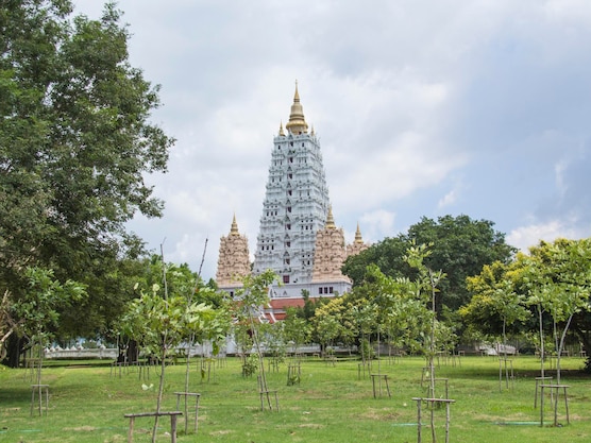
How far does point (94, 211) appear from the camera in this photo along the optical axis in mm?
19244

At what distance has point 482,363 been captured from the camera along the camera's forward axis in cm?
4167

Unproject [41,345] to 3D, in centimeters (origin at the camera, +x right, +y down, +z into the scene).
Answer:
(-700, 344, 1778)

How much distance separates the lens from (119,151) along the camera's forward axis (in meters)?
21.5

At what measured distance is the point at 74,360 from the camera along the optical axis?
223 feet

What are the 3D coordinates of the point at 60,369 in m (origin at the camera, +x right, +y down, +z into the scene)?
(-16.19, 10.16, 44.25)

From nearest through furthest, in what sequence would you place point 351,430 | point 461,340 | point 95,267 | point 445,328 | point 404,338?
point 351,430 → point 404,338 → point 95,267 → point 445,328 → point 461,340

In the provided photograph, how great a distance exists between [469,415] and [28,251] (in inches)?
525

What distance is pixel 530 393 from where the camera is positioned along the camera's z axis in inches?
815

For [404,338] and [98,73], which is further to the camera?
[98,73]

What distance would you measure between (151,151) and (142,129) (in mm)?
871

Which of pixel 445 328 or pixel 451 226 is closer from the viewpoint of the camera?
pixel 445 328

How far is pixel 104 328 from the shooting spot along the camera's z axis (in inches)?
1638

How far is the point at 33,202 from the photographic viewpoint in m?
17.1

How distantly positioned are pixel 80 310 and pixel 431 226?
49982 mm

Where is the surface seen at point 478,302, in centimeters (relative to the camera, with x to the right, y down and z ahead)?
(864, 381, 3055)

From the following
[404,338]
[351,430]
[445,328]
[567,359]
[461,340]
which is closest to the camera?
[351,430]

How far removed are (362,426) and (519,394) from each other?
343 inches

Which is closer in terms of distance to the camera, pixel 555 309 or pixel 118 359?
pixel 555 309

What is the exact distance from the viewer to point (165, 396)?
812 inches

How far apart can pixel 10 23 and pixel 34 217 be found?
7.84m

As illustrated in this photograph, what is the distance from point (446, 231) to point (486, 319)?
125 feet

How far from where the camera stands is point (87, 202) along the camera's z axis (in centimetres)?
1926
